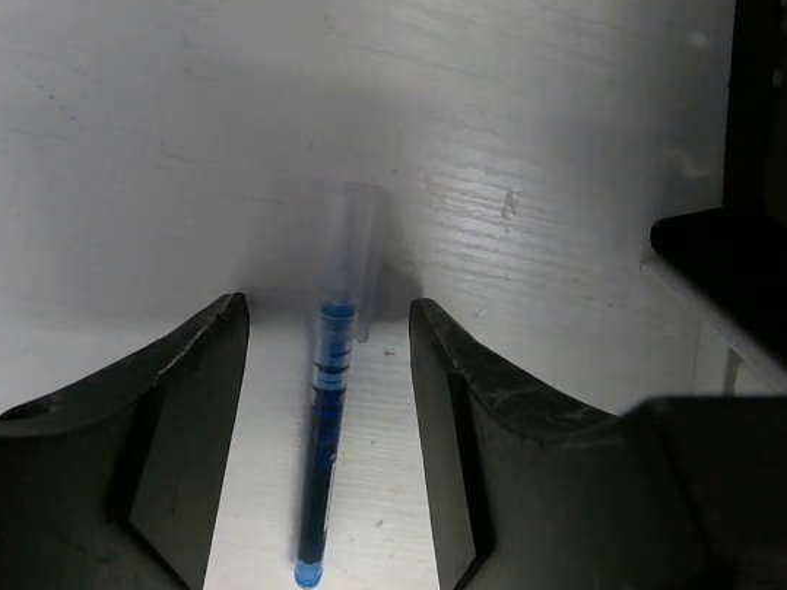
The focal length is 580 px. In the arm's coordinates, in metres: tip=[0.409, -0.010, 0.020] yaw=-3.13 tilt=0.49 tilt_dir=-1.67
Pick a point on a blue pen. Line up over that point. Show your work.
Blue pen: pixel (326, 393)
Going straight down, the gripper lands at: (327, 309)
Gap right in the image ≈ 0.000 m
Gap up in the image ≈ -0.025 m
Image right, in the arm's axes = (cos(yaw), sin(yaw)) = (cos(-3.13), sin(-3.13)) = (-1.000, -0.012)
Image up, in the arm's axes = (-sin(yaw), cos(yaw)) = (0.012, -1.000)
Move = gap right × image right + gap up × image up = 0.000 × (-1.000, -0.012) + (-0.025) × (0.012, -1.000) = (0.000, 0.025) m
Target = tip + move = (0.409, -0.010) + (0.000, 0.025) = (0.409, 0.015) m
Length of the move = √(0.000² + 0.025²) = 0.025 m
Already lined up (within 0.02 m)? 0.025 ≥ 0.02, so no
